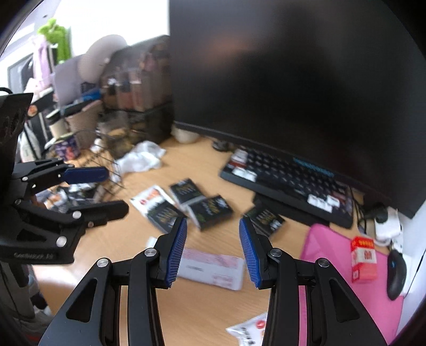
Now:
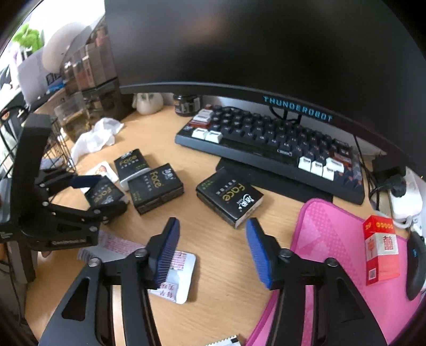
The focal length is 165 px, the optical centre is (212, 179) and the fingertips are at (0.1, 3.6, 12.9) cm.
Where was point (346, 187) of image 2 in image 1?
[341, 217]
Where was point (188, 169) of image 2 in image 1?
[232, 199]
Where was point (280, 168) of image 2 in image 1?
[296, 203]
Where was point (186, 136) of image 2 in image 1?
[229, 173]
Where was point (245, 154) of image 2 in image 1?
[273, 192]
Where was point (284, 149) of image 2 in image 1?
[298, 188]
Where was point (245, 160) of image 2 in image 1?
[273, 195]
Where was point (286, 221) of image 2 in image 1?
[298, 239]
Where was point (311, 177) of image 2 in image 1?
[316, 210]
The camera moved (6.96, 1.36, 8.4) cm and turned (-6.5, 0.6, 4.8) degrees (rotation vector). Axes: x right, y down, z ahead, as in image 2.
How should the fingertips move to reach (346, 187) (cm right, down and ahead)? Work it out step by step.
In image 1: (341, 217)
Lens distortion: too large to triangulate
Depth by eye ≈ 16.6 cm
Right of the camera ≈ 18.1 cm
Down from the camera ≈ 1.1 cm
From the fingertips = (right, down, depth) - fingertips = (18.1, 1.1, 16.6) - (0.1, 3.6, 12.9) = (18.0, -2.5, 3.7) cm
Is that point where the fingertips would close? no
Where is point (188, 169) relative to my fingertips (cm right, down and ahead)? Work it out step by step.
In image 1: (232, 199)
Lens distortion: small
Without the rotation = (232, 199) rotated by (6.5, -0.6, -4.8) degrees = (231, 179)
Shift in x = 231 - 188 = 43 px
Pixels from centre = 231 - 212 = 19 px
Depth = (focal length * move right - pixels from centre * move ahead) / shift = (165 * 6.96 - 19 * 8.4) / 43 = (1148.4 - 159.6) / 43 = 988.8 / 43 = 23.0 cm
Right of the camera = (x - centre x) * depth / focal length = (188 - 212) * 23.0 / 165 = -3.3 cm
Down from the camera = (y - centre y) * depth / focal length = (169 - 179) * 23.0 / 165 = -1.4 cm
From the fingertips = (right, down, depth) - fingertips = (-3.3, -1.4, 23.0) - (0.1, 3.6, 12.9) = (-3.4, -5.0, 10.1) cm
Is that point where the fingertips would close? no
